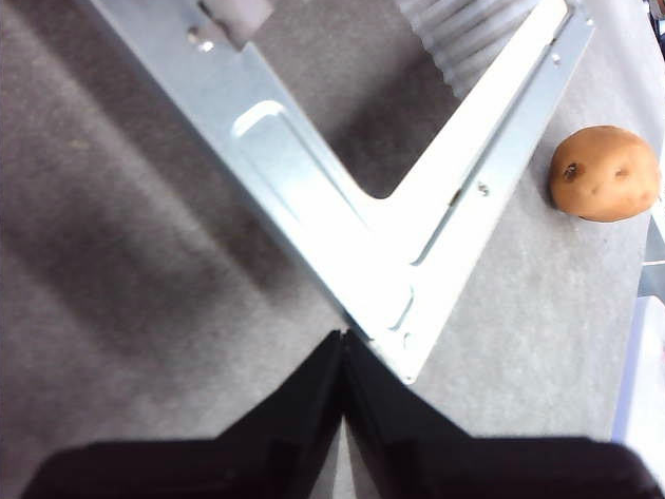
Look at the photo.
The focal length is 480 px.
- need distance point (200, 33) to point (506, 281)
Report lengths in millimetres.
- 218 millimetres
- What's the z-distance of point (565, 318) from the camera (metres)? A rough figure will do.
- 0.32 metres
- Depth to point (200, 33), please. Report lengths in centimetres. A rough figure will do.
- 12 centimetres
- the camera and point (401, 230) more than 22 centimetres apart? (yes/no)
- no
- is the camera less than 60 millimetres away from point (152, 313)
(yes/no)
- no
